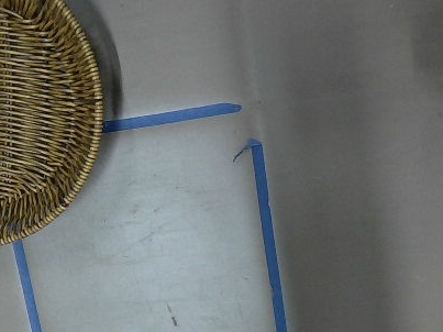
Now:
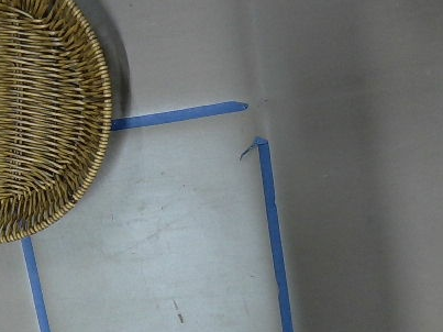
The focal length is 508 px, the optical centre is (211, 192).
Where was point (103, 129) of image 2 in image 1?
[94, 131]
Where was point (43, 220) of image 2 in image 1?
[34, 223]
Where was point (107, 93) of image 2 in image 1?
[98, 95]
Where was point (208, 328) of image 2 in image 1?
[201, 330]
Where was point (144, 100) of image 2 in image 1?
[136, 102]
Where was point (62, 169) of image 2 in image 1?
[53, 172]
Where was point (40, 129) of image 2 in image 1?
[30, 131]
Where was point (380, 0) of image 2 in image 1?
[374, 0]
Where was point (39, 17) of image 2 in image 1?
[28, 17]
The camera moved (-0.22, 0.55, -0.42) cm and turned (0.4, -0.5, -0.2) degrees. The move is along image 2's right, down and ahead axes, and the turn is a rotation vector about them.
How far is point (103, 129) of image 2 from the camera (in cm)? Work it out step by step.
In image 1: (94, 131)
Lens distortion: small
Corrected for the turn = (94, 131) rotated by (-0.4, 0.5, 0.2) degrees = (99, 134)
Disparity in y = 134 - 129 = 5 px, too small to triangulate
Depth ≈ 42.9 cm
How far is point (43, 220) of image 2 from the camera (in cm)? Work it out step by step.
In image 1: (34, 223)
Lens distortion: small
Corrected for the turn = (34, 223) rotated by (-0.4, 0.5, 0.2) degrees = (39, 226)
Disparity in y = 226 - 220 = 6 px, too small to triangulate
Depth ≈ 44.8 cm
